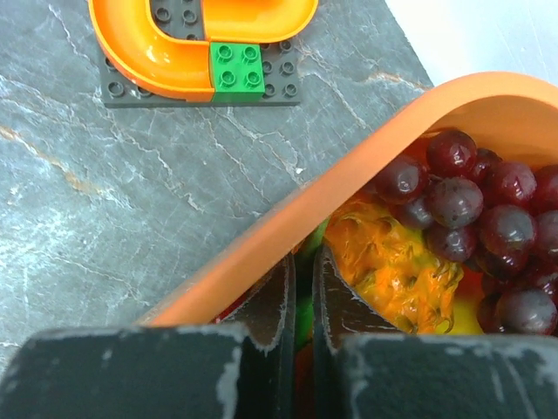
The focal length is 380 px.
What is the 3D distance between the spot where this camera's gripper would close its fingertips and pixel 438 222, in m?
0.05

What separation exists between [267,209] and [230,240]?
33 millimetres

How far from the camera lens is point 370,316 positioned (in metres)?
0.08

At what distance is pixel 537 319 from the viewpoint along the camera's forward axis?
5.08 inches

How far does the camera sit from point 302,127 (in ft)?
0.92

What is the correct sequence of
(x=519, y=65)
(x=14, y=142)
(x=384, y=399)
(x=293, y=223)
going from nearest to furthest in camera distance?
(x=384, y=399), (x=293, y=223), (x=14, y=142), (x=519, y=65)

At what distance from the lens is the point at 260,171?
0.27 meters

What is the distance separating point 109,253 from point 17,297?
0.167 ft

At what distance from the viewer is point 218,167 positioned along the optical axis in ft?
0.85

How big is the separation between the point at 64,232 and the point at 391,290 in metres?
0.19

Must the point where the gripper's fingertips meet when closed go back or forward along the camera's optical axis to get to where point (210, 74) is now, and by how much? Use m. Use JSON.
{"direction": "forward", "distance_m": 0.092}

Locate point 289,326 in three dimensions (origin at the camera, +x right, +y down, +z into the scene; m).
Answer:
(0.002, 0.025, 0.081)

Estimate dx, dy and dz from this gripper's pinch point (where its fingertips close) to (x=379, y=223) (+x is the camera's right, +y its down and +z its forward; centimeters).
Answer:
(3.3, -1.3, 1.1)

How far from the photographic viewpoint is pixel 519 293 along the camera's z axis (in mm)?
136

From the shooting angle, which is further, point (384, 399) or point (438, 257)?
point (438, 257)

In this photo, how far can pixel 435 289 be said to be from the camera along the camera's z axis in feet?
0.52

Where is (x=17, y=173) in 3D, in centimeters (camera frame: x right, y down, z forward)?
(-14.8, -2.1, 22.6)

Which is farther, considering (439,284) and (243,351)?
(439,284)

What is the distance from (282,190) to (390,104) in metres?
0.12

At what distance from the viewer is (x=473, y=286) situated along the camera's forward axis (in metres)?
0.17

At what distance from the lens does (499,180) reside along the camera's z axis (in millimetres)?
142

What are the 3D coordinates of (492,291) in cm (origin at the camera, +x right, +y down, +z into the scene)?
(9.2, 3.5, 15.4)

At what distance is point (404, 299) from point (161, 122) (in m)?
0.19

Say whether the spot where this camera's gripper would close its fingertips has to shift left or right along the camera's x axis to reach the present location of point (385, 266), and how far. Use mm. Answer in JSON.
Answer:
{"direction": "right", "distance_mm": 35}

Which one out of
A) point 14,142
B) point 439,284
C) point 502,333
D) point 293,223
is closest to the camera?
point 293,223

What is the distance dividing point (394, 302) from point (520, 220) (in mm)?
59
